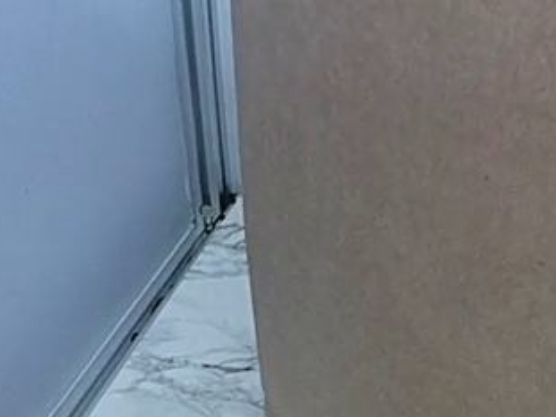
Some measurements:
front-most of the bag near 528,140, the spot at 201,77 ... The bag near 528,140.
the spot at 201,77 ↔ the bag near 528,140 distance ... 18.2 inches.
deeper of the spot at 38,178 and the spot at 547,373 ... The spot at 38,178.
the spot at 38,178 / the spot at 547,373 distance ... 12.7 inches.
